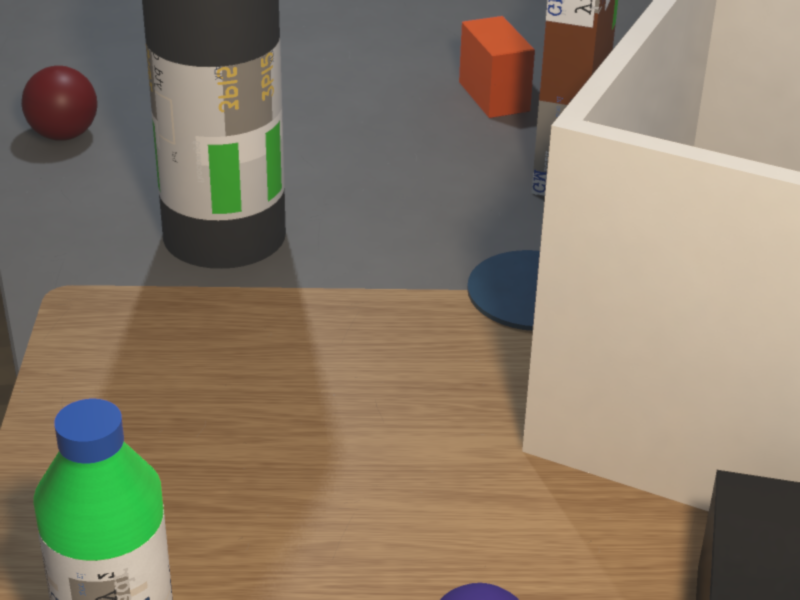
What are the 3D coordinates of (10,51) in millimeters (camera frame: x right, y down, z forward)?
(-340, -217, 1298)

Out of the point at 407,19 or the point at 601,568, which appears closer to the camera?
the point at 601,568

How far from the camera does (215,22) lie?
3.038 feet

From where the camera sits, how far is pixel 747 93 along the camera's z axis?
101.5 cm

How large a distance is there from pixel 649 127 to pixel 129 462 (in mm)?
398

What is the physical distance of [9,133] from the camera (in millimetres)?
1181

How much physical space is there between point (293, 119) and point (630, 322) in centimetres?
48.7

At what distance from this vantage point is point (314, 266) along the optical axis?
1.038 metres

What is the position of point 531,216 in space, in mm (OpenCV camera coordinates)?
(97, -62, 1096)

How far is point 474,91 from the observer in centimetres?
123.5

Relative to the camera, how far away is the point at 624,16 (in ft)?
4.530

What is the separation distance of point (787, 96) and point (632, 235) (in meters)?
0.293

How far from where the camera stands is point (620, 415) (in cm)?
83.6

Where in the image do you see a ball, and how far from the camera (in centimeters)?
(59, 103), 113.5 centimeters

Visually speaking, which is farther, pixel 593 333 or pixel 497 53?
pixel 497 53

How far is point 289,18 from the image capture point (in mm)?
1363

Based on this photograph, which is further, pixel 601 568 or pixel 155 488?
pixel 601 568

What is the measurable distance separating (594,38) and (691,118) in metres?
0.088
